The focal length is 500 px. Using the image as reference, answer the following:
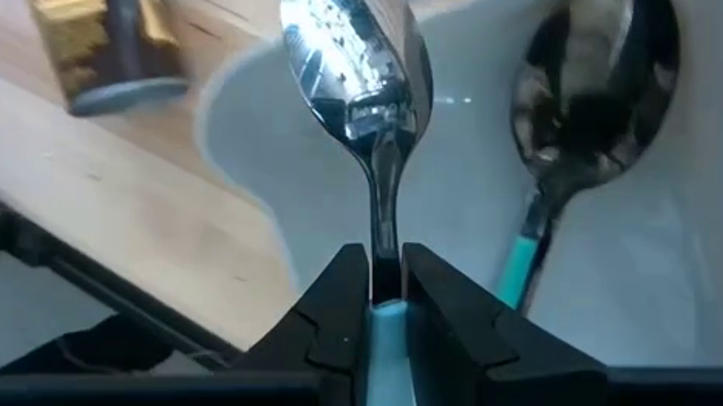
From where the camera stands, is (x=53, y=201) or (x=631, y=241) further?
(x=53, y=201)

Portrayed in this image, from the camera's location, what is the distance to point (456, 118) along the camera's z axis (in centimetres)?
19.4

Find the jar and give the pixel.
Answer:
[93,13]

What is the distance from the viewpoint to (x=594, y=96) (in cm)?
16.2

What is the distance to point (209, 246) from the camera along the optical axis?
24.3 cm

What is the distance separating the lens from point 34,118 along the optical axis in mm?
255

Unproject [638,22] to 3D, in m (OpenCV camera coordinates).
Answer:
(0.086, -0.056, 0.156)

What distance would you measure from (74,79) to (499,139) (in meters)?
0.16

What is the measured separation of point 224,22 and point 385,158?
0.15 metres

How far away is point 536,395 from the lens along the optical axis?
47mm

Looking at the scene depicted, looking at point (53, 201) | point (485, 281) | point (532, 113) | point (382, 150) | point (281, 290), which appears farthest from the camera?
point (53, 201)

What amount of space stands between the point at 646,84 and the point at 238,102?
158 millimetres

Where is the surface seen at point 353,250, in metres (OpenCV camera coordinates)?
(-0.002, 0.010, 0.101)

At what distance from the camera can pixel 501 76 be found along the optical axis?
18.6 cm

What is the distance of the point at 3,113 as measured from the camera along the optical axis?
0.26 m

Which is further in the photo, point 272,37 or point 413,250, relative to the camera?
point 272,37

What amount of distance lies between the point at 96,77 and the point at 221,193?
7.5cm

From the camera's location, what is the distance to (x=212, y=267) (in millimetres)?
245

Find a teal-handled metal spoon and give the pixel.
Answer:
(356, 51)
